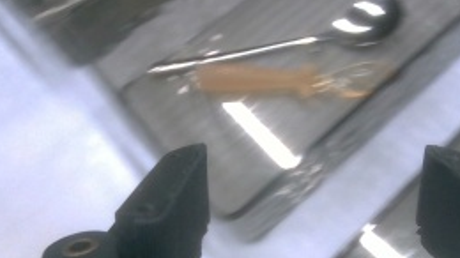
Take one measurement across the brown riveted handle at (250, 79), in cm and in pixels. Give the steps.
Real span ≈ 8.3 cm
Opposite edges: (197, 78), (319, 81)
Span in the image = √((319 − 197)² + (81 − 78)²) = 122 px
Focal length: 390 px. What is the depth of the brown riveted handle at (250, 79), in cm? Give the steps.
Depth = focal length × real span ÷ span in the image = 390 × 8.3 ÷ 122 = 26.5 cm
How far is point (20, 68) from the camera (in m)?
0.29
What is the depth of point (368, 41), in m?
0.27
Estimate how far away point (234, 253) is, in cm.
23.1
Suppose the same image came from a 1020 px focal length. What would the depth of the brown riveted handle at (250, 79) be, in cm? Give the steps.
Depth = focal length × real span ÷ span in the image = 1020 × 8.3 ÷ 122 = 69.4 cm
